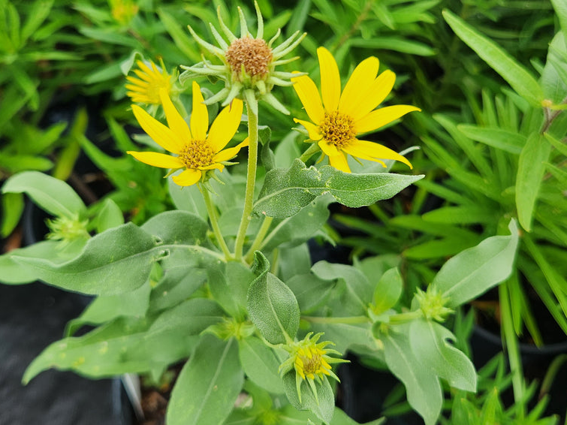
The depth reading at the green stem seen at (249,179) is 26.4 centimeters.
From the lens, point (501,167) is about 43.8 centimeters away.
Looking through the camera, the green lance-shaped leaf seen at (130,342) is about 35.9 centimeters away.
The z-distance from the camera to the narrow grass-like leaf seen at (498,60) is 35.5 centimeters.
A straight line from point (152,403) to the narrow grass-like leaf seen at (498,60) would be 36.6 centimeters long.
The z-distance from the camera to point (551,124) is 40.0 centimeters.
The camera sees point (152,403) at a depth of 52.0 centimeters.
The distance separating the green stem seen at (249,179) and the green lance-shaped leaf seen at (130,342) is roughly 14.5 centimeters.
